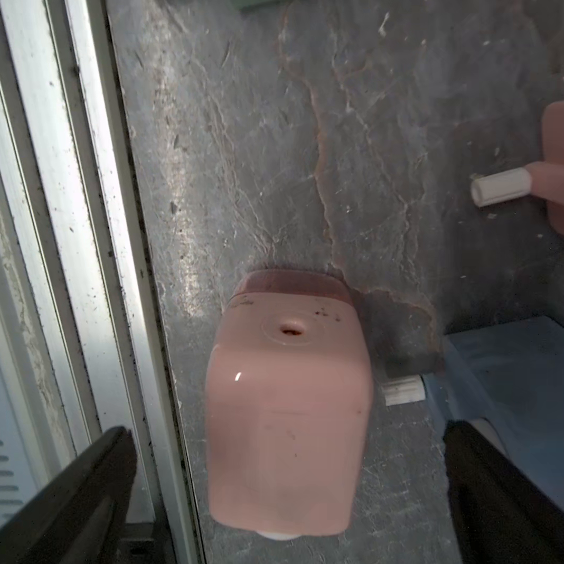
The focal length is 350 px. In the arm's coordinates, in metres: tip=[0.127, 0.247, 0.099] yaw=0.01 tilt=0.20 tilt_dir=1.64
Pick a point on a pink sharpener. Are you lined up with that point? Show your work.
Pink sharpener: pixel (289, 416)
Where the gripper would land: (288, 422)
Offset right in the picture ~ 0.000 m
Offset up in the picture ~ 0.002 m
Picture right, in the arm's axes = (cos(yaw), sin(yaw)) = (cos(0.01), sin(0.01)) = (1.000, 0.010)
Picture up, in the arm's axes = (-sin(yaw), cos(yaw)) = (-0.010, 1.000)
Move = offset right * picture right + offset up * picture up = 0.000 * (1.000, 0.010) + 0.002 * (-0.010, 1.000) = (0.000, 0.002) m
Goal = tip + move = (0.127, 0.247) + (0.000, 0.002) = (0.127, 0.249) m
Length of the move = sqrt(0.000**2 + 0.002**2) = 0.002 m
Lined up (within 0.02 m)? 0.002 < 0.02, so yes
